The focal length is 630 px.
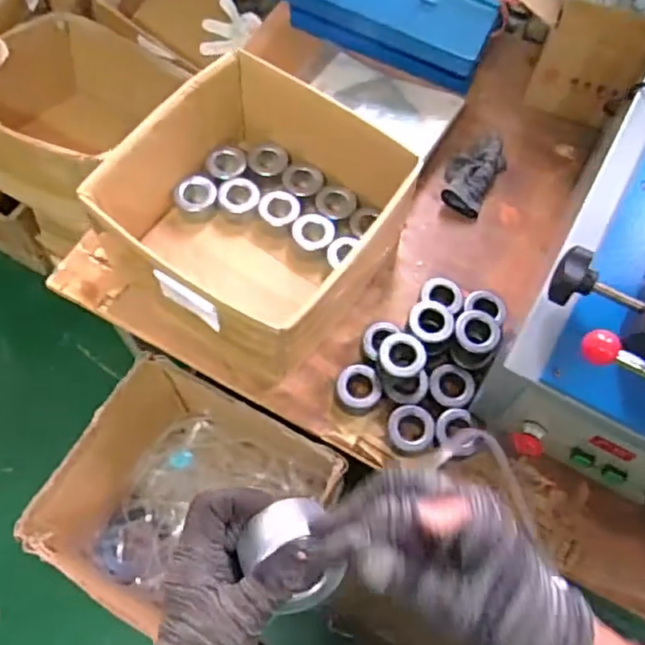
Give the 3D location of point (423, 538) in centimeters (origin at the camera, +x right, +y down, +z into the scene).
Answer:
(4.8, 10.3, 30.2)

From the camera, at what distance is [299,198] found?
0.935 m

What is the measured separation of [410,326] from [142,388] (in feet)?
1.250

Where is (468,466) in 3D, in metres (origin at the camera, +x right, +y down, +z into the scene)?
(0.183, 0.180, 0.796)

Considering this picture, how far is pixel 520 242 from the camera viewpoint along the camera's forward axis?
96.1cm

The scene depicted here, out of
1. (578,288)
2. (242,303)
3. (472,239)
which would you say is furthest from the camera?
(472,239)

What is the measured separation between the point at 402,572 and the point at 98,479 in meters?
0.697

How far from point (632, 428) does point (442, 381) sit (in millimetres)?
241

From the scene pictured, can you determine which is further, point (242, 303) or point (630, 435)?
point (242, 303)

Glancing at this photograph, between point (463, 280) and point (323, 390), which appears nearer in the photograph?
point (323, 390)

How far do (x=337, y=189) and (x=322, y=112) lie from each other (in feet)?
0.372

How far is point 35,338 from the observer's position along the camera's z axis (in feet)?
4.888

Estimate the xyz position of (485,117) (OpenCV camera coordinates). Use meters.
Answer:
(0.276, -0.348, 1.074)

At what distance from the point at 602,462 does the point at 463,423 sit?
16.7cm

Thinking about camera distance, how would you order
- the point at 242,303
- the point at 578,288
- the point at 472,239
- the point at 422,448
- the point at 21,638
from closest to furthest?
the point at 578,288 → the point at 422,448 → the point at 242,303 → the point at 472,239 → the point at 21,638

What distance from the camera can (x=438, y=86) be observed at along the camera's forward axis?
3.498 feet

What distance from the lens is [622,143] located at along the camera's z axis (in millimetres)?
774

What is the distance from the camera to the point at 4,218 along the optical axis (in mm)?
1301

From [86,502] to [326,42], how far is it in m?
0.853

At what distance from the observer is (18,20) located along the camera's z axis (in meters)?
1.117

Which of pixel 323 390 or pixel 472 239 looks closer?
pixel 323 390

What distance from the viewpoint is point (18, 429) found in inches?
56.48

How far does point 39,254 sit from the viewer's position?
1358mm
